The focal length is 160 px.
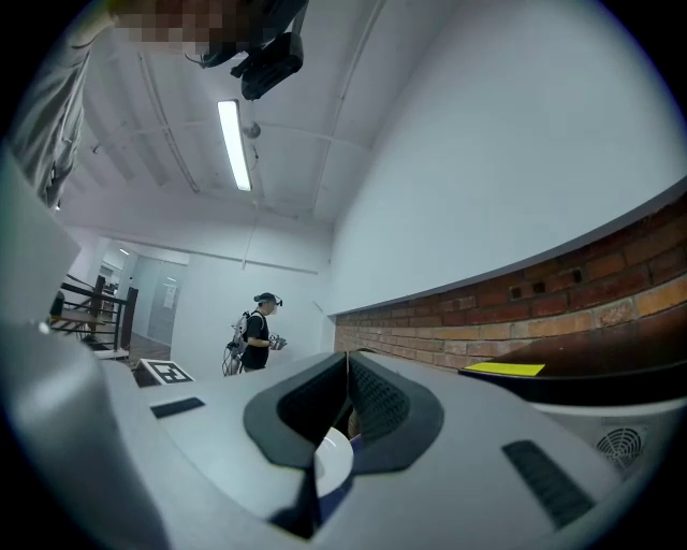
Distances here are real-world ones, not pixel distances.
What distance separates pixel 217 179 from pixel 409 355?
345.0 centimetres

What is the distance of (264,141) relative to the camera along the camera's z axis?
1.519m

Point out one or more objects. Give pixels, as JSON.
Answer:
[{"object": "plate", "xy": [333, 461]}]

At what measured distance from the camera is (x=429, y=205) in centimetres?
62.8

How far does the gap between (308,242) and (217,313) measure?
6.178ft

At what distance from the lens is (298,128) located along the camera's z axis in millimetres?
1386

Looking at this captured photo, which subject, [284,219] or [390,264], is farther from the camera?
[284,219]

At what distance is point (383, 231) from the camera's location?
40.57 inches

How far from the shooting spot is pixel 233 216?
2489 mm

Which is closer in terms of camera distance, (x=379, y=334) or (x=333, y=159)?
(x=379, y=334)

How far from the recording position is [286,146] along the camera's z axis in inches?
63.75

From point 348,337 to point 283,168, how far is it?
236.3cm

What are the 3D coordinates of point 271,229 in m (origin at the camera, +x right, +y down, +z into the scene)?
(-1.326, -0.773, 2.651)

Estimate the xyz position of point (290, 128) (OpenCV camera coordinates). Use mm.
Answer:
(-569, -1469, 1271)

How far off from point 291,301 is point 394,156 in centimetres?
228.3

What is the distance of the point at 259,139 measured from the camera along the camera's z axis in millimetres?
1482

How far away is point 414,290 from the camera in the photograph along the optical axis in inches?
25.95

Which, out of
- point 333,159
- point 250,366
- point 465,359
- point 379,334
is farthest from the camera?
point 333,159
